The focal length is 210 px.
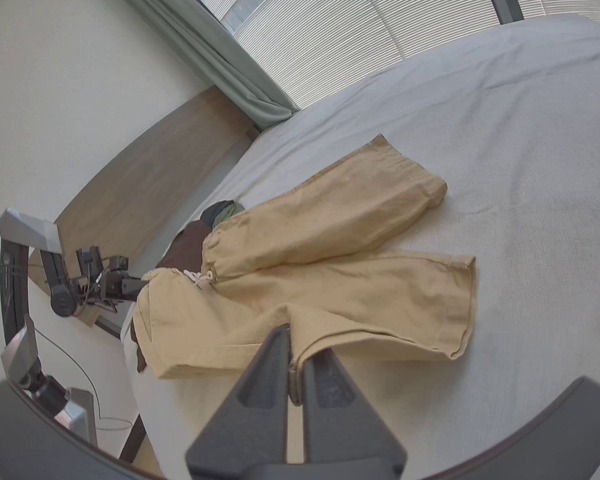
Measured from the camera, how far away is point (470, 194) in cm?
19.2

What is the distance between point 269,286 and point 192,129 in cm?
114.3

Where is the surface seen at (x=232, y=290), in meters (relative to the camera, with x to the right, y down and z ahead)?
(-0.109, 0.083, 0.327)

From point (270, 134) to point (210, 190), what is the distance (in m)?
0.468

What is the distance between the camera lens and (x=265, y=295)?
0.288 meters

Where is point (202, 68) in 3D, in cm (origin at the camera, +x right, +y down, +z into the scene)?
(-58.8, -101.4, 92.2)

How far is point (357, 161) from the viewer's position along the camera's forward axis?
1.163 feet

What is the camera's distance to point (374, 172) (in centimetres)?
30.5

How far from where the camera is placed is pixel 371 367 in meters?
0.160

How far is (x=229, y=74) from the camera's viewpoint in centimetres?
95.2

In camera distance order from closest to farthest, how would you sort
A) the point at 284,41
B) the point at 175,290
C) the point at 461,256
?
the point at 461,256 < the point at 175,290 < the point at 284,41

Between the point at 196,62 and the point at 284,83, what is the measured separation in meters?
0.567

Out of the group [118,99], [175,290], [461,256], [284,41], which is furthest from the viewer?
[284,41]

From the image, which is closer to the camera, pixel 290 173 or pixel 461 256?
pixel 461 256

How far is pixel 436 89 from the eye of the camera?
364mm

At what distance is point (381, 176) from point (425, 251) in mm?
142

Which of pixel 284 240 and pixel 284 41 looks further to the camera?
pixel 284 41

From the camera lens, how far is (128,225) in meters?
0.764

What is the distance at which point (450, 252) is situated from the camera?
0.177m

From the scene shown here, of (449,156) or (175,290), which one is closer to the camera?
(449,156)

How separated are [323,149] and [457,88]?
1.169 ft

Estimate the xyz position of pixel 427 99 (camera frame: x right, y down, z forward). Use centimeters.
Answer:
(29.3, -30.8, 36.2)

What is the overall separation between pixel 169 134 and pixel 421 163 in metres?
1.178
